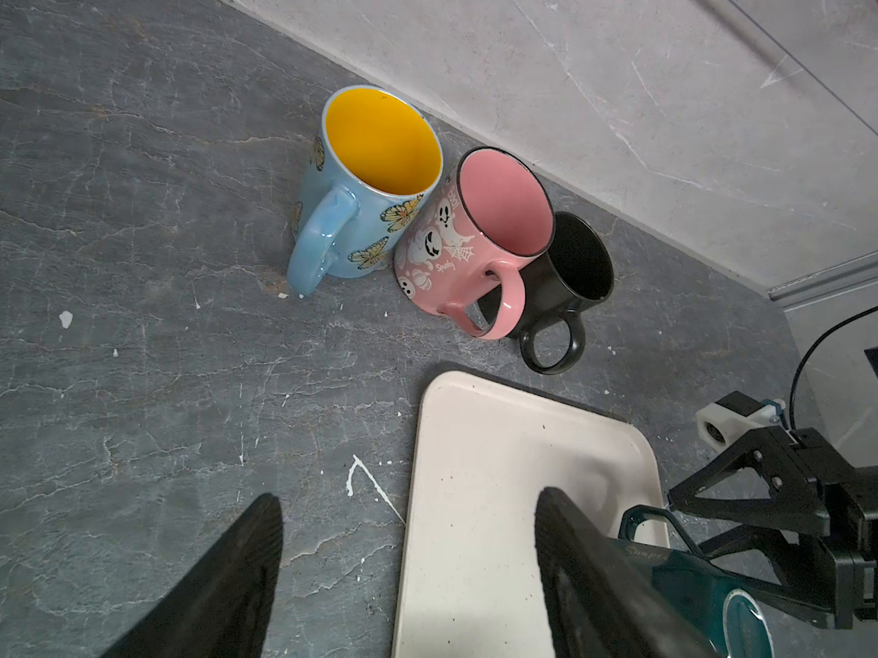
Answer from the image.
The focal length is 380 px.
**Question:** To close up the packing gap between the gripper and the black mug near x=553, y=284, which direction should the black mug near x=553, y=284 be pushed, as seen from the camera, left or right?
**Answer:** left

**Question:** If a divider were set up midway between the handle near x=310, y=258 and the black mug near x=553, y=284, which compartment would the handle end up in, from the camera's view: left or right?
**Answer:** left

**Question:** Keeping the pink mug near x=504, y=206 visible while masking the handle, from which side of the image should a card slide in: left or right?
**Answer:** left

